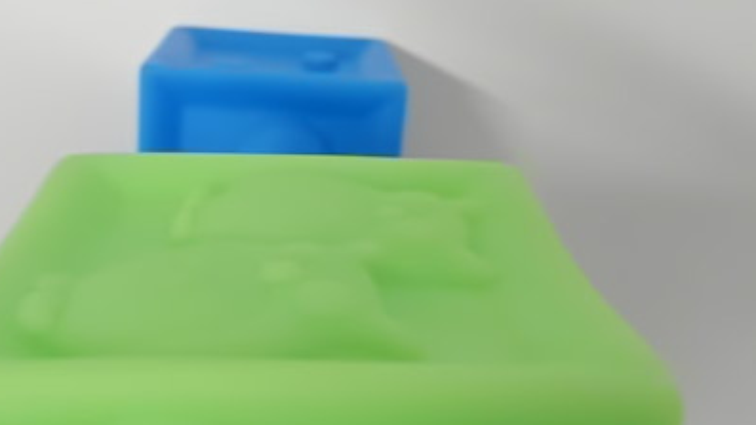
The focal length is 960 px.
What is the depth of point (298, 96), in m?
0.19
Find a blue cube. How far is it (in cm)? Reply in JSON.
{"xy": [223, 90], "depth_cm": 19.4}
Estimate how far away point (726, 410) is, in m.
0.27
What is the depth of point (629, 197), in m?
0.25
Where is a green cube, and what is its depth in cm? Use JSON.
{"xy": [189, 401], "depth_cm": 6.8}
